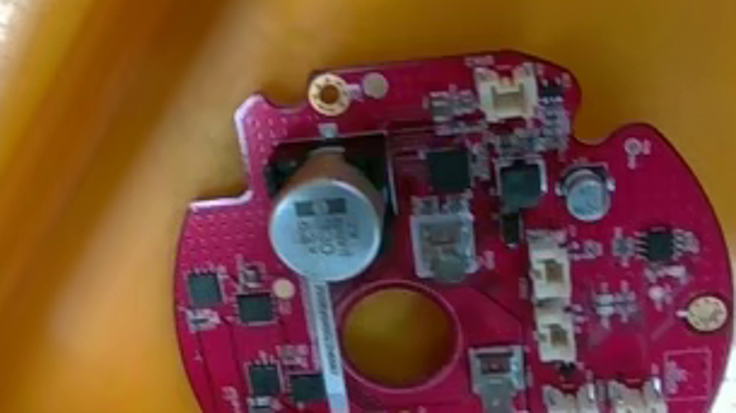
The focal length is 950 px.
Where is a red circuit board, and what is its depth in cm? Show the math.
Position in the image: (633, 305)
Edges: (177, 309), (732, 286)
Apparent size = √((732 − 177)² + (309 − 286)²) = 555 px
Physical size ≈ 9.0 cm
Distance from the camera = focal length × physical size ÷ apparent size = 950 × 9.0 ÷ 555 = 15.4 cm
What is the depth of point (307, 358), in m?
0.161
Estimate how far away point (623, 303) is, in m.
0.153
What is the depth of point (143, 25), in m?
0.142
